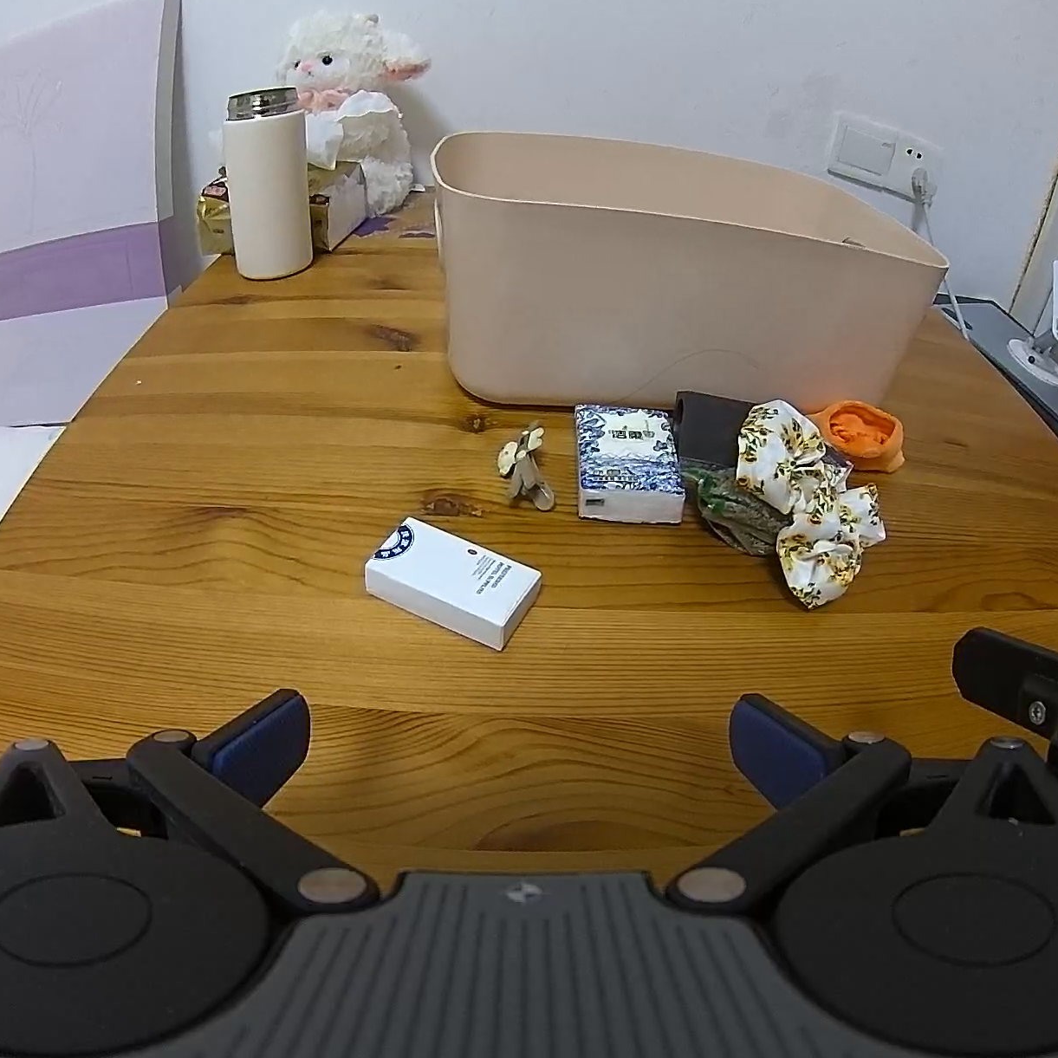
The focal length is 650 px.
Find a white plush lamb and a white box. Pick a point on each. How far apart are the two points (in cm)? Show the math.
White plush lamb: at (341, 61), depth ≈ 47.5 cm
White box: at (447, 580), depth ≈ 23.4 cm
Offset across the image ≈ 49.5 cm
Depth offset = 47.5 - 23.4 = 24.1 cm
Total distance = sqrt(offset across the image^2 + depth offset^2) = sqrt(49.5^2 + 24.1^2) = 55.1 cm
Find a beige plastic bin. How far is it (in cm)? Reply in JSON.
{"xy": [606, 271], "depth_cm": 27.5}
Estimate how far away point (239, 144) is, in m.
0.373
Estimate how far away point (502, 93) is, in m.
0.595
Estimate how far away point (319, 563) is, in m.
0.255
